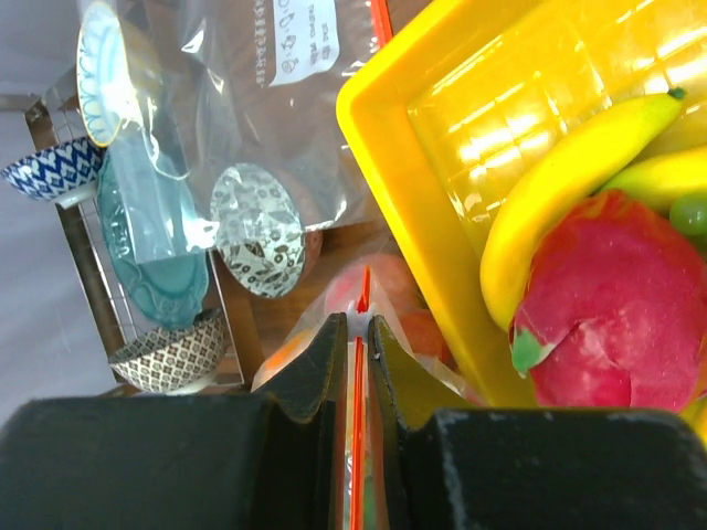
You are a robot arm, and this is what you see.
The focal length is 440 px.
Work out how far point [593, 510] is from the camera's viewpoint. 1.1 inches
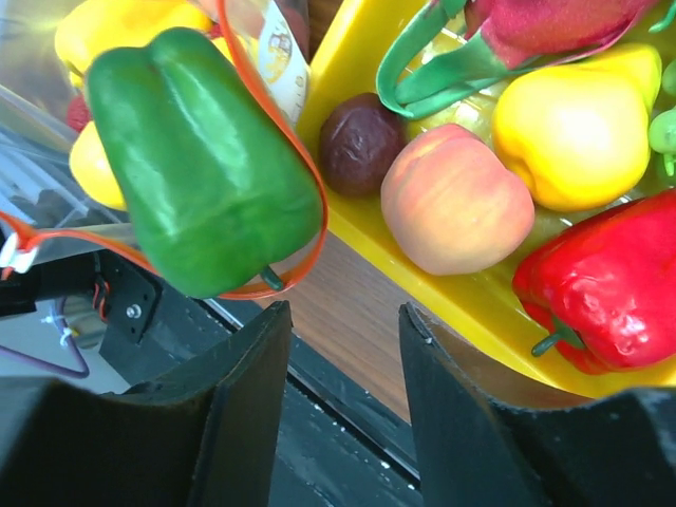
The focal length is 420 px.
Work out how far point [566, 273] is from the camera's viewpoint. 7.2 inches
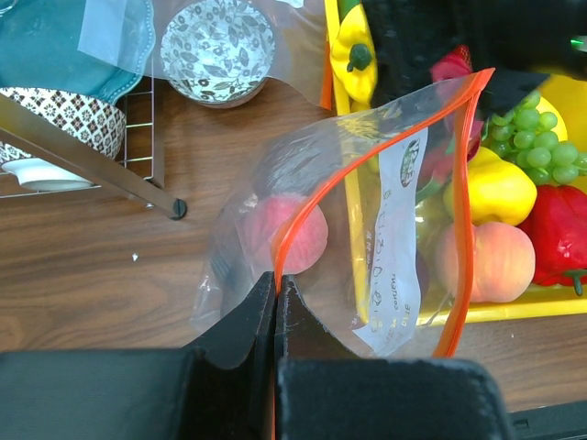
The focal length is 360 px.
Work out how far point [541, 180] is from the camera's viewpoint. 12.8 inches
